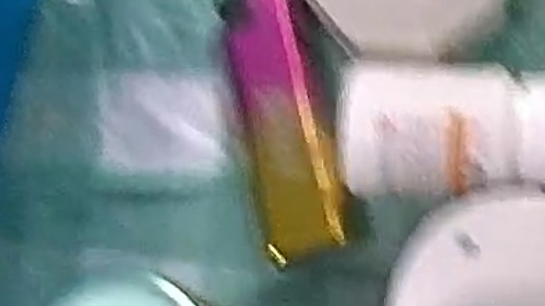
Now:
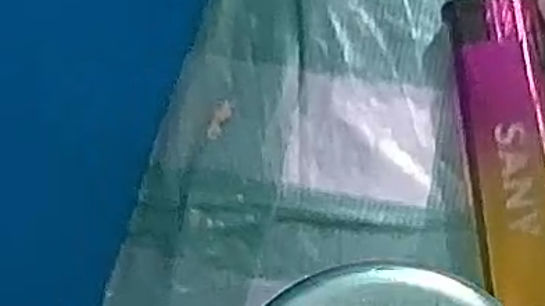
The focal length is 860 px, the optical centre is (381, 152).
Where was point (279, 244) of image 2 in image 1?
[101, 220]
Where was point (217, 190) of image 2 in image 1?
[50, 183]
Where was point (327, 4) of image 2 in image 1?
[128, 16]
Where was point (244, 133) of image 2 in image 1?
[68, 132]
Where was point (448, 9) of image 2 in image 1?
[221, 4]
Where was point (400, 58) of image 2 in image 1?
[187, 51]
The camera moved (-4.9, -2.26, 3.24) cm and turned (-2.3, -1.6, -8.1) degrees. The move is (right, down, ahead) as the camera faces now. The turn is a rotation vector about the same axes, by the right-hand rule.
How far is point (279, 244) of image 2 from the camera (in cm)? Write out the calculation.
In image 1: (101, 220)
Lens distortion: too large to triangulate
Estimated depth ≈ 20.2 cm
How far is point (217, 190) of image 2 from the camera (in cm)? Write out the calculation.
In image 1: (50, 183)
Lens distortion: too large to triangulate
Estimated depth ≈ 20.8 cm
